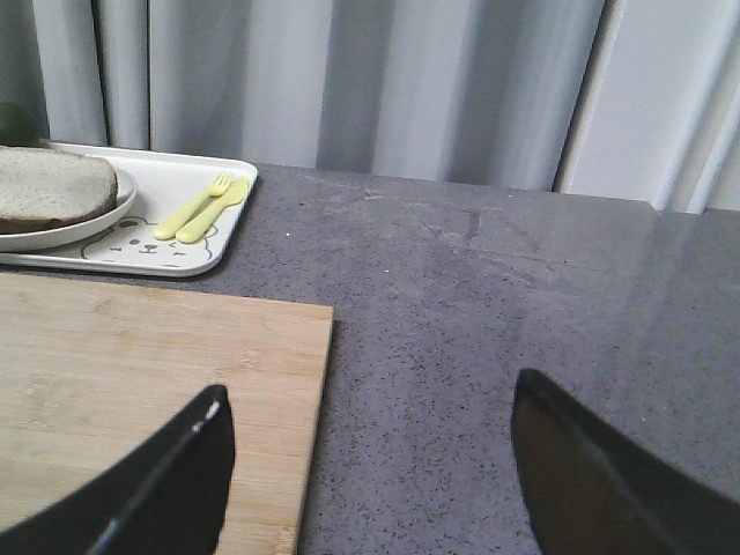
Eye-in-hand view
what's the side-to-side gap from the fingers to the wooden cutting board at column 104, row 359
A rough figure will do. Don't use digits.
Eighteen centimetres left.
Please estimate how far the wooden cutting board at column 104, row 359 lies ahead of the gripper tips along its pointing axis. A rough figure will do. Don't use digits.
Twenty-four centimetres.
